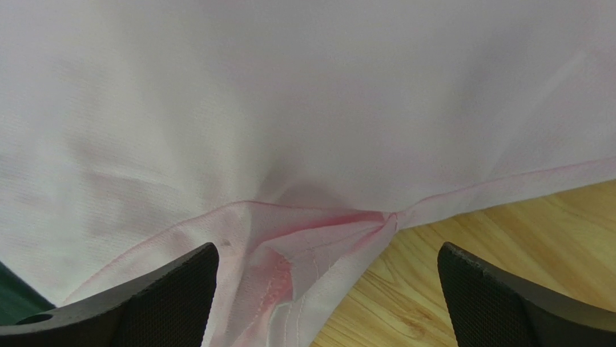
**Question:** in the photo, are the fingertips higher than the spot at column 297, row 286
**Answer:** Yes.

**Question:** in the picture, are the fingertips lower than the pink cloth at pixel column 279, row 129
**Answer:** Yes.

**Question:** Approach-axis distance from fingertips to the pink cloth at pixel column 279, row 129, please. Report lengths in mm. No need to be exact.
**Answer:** Around 35 millimetres forward.

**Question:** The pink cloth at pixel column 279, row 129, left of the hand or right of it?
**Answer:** Left, I think.

